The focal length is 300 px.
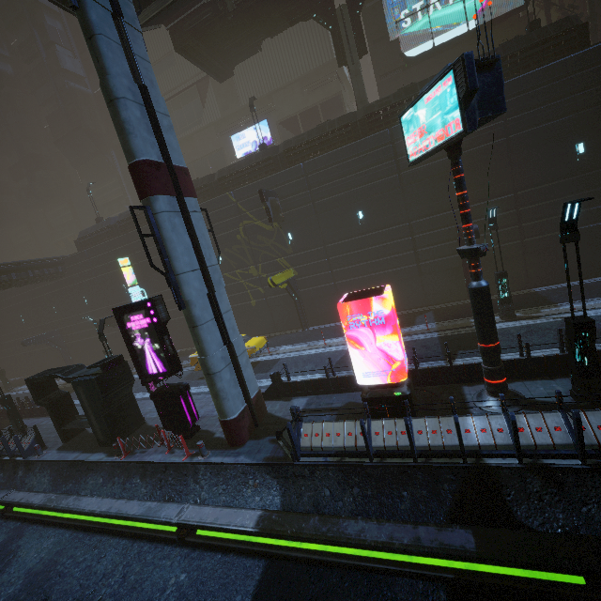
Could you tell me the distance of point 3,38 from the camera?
44750 millimetres

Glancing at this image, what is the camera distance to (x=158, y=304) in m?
11.6

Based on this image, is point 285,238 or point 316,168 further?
point 285,238

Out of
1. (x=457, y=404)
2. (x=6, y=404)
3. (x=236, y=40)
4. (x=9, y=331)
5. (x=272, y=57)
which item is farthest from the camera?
(x=9, y=331)

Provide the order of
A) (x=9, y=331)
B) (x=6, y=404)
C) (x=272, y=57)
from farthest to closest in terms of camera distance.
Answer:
1. (x=9, y=331)
2. (x=272, y=57)
3. (x=6, y=404)

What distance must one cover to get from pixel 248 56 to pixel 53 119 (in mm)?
34502

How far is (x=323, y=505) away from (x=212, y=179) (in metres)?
23.9

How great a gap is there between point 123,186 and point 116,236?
2072cm

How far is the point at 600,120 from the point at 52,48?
59491 millimetres

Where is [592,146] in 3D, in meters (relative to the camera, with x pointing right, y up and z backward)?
(15.74, 8.29, -16.22)

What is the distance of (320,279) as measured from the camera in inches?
902

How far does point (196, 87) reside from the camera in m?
38.2

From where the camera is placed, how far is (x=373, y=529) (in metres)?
7.04

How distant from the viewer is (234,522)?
831 centimetres

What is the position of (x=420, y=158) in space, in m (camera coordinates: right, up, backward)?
(3.50, 4.16, -8.78)

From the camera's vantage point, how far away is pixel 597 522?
6.30 metres

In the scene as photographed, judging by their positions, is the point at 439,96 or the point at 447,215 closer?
the point at 439,96

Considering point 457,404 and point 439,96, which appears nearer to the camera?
point 439,96

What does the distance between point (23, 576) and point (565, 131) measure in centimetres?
2993

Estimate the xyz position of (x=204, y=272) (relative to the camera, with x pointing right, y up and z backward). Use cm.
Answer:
(-341, 98, -1066)

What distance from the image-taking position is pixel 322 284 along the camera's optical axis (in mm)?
23031

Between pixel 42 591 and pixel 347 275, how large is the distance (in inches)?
794

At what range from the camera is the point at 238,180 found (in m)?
23.6
